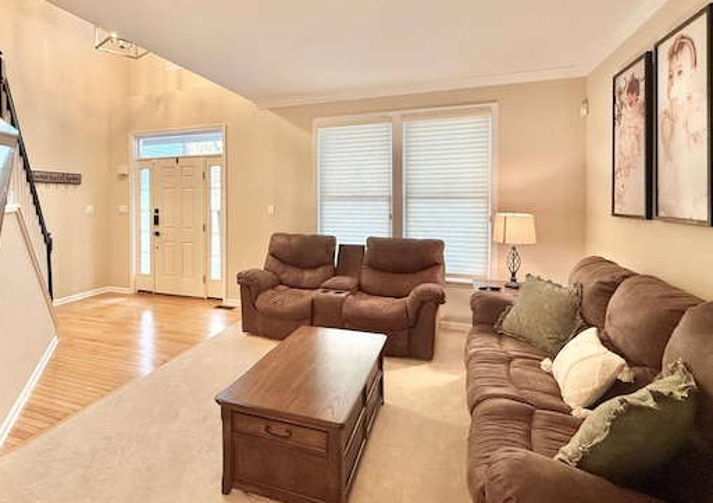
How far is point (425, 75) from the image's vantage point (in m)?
3.81

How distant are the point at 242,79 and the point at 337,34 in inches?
57.3

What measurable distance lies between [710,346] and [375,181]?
3.36 metres

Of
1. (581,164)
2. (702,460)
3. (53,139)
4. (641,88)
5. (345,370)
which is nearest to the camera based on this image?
(702,460)

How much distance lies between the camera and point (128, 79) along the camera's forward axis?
18.1 ft

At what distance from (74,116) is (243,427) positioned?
519 cm

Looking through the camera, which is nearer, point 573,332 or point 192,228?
point 573,332

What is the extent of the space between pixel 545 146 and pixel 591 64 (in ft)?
2.49

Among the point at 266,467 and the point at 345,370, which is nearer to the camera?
the point at 266,467

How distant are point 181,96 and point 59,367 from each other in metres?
3.63

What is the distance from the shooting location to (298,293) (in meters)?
3.78

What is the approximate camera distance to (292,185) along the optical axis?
15.3ft

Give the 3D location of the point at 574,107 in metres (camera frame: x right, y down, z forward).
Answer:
(2.03, -1.36, 3.79)

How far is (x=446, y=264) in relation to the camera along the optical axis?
4287mm

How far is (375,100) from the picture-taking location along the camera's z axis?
4.30m

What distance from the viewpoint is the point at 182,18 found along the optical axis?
95.9 inches

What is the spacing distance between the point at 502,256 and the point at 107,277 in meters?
5.34

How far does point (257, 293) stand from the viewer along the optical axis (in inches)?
149

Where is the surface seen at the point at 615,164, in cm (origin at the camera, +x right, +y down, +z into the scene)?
(190, -65, 304)

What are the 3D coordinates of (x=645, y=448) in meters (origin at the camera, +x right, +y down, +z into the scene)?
(0.76, 0.52, 1.14)

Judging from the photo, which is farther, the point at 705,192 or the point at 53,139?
the point at 53,139

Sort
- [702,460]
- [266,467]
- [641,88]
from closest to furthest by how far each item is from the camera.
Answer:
1. [702,460]
2. [266,467]
3. [641,88]

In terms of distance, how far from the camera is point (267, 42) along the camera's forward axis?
2.88 m
